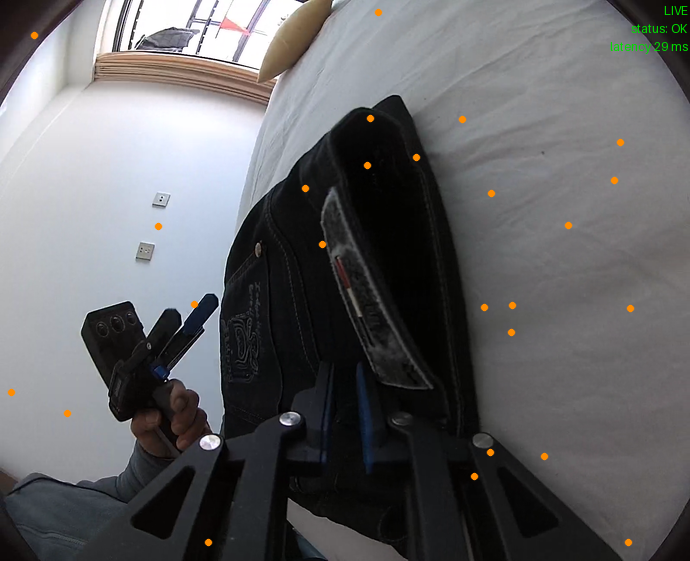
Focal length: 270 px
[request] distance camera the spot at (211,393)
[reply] Approx. 1059 mm.
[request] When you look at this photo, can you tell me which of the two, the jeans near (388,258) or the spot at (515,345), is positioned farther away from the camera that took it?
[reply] The jeans near (388,258).
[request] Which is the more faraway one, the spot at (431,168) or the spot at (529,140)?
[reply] The spot at (431,168).
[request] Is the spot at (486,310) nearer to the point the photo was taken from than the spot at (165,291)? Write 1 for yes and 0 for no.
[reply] 1
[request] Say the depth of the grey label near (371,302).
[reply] Approx. 93 mm.
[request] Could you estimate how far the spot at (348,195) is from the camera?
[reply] Approx. 89 mm.
